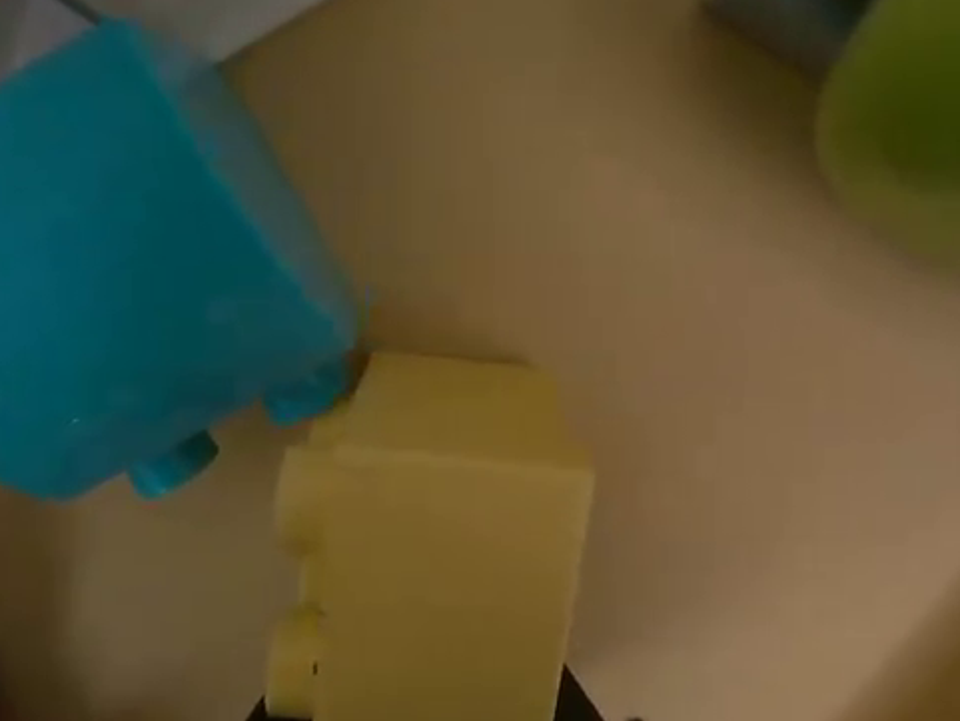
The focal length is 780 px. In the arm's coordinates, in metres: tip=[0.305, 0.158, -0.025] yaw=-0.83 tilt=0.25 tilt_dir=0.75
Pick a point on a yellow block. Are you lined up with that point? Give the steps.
Yellow block: at (446, 602)
Going straight down, the gripper lands at: (418, 671)
Offset right in the image ≈ 0.002 m
Offset up in the image ≈ 0.025 m
Image right, in the arm's axes = (cos(yaw), sin(yaw)) = (cos(-0.83), sin(-0.83)) = (0.675, -0.738)
Image up, in the arm's axes = (-sin(yaw), cos(yaw)) = (0.738, 0.675)
Move = offset right · image right + offset up · image up = 0.002 · (0.675, -0.738) + 0.025 · (0.738, 0.675) = (0.020, 0.015) m
Goal = tip + move = (0.305, 0.158) + (0.020, 0.015) = (0.325, 0.173) m
Distance to move = √(0.020² + 0.015²) = 0.025 m
Lined up (within 0.02 m)? 0.025 ≥ 0.02, so no
